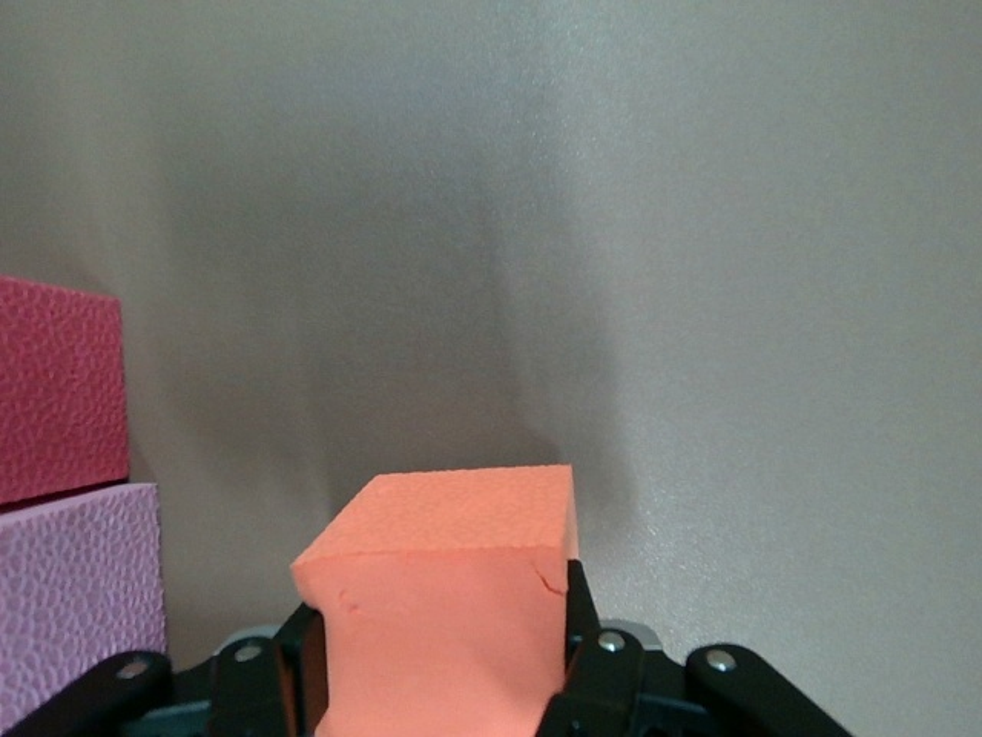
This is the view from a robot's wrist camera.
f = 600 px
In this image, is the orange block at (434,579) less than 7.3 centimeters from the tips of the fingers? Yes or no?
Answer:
yes
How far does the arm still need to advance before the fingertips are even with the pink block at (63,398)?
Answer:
1.4 centimeters
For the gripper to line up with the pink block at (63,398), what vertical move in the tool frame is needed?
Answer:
5.1 centimeters up
